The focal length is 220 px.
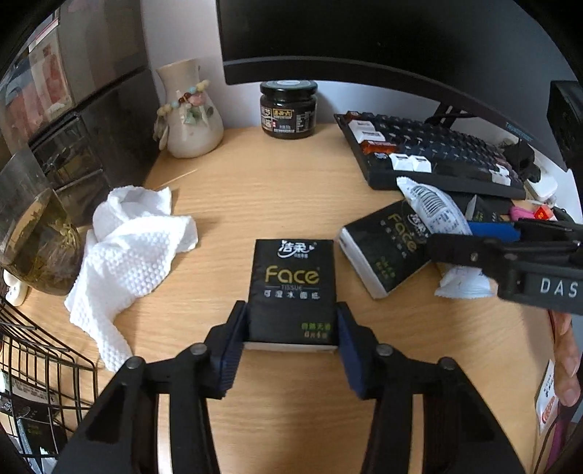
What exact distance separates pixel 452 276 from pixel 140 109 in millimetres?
329

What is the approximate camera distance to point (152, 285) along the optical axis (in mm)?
133

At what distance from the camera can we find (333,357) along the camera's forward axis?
0.371 feet

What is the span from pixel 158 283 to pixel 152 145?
0.617ft

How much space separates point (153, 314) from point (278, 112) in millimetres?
224

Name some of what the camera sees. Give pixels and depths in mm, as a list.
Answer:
- tissue pack (292, 281): 118 mm
- bare desk (273, 190): 188 mm

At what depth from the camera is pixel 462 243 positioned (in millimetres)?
101

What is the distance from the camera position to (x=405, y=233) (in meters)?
0.135

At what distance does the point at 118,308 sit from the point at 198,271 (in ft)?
0.218

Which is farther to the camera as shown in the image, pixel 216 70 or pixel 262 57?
pixel 216 70

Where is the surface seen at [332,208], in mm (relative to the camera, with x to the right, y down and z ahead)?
(35, -32, 176)

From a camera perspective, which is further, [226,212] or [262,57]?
[226,212]

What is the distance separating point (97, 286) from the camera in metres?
0.104

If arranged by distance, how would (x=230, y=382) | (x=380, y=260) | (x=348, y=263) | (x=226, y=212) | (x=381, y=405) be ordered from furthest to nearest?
(x=226, y=212), (x=348, y=263), (x=380, y=260), (x=230, y=382), (x=381, y=405)

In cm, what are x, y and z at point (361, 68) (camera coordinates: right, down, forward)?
(4.2, -10.5, 9.4)

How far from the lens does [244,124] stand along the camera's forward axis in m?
0.258

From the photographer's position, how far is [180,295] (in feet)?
0.436

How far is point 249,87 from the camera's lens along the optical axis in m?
0.219
